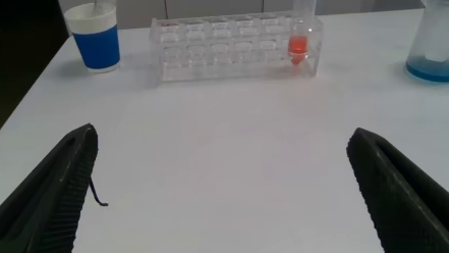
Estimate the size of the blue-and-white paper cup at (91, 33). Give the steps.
Physical size: about 10.9 cm
Opposite edges: (89, 3), (95, 71)
Size in the image = sqrt((95 - 89)^2 + (71 - 3)^2) = 68 px
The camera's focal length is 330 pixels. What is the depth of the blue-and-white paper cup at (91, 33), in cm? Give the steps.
Distance from the camera = focal length * physical size / size in the image = 330 * 10.9 / 68 = 52.9 cm
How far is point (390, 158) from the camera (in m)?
0.101
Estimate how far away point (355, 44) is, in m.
0.553
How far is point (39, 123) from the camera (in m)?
0.440
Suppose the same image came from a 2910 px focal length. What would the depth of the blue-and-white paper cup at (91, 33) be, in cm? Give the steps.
Distance from the camera = focal length * physical size / size in the image = 2910 * 10.9 / 68 = 466.5 cm
